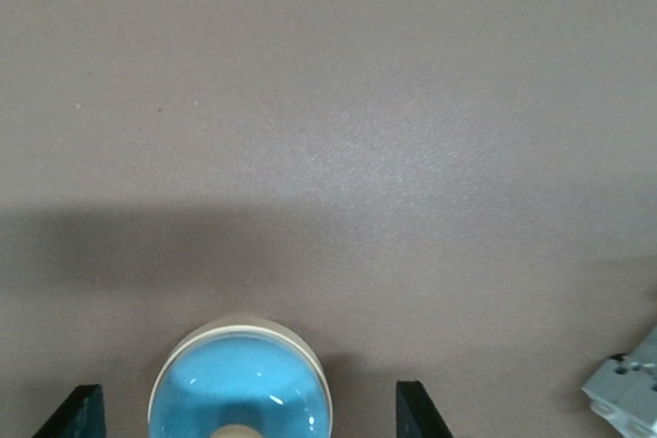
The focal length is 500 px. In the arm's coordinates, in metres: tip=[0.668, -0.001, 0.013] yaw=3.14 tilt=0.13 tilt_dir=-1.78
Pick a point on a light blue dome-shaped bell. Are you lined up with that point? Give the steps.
Light blue dome-shaped bell: at (241, 398)
Going straight down, the gripper lands at: (249, 392)
Gap right in the image ≈ -0.002 m
Gap up in the image ≈ 0.003 m
Image right, in the arm's axes = (cos(yaw), sin(yaw)) = (cos(3.14), sin(3.14)) = (-1.000, 0.002)
Image up, in the arm's axes = (-sin(yaw), cos(yaw)) = (-0.002, -1.000)
Move = gap right × image right + gap up × image up = -0.002 × (-1.000, 0.002) + 0.003 × (-0.002, -1.000) = (0.002, -0.003) m
New position = tip + move = (0.668, -0.001) + (0.002, -0.003) = (0.670, -0.004) m
Length of the move = √(0.002² + (-0.003)²) = 0.004 m
Lined up (within 0.02 m)? 0.004 < 0.02, so yes
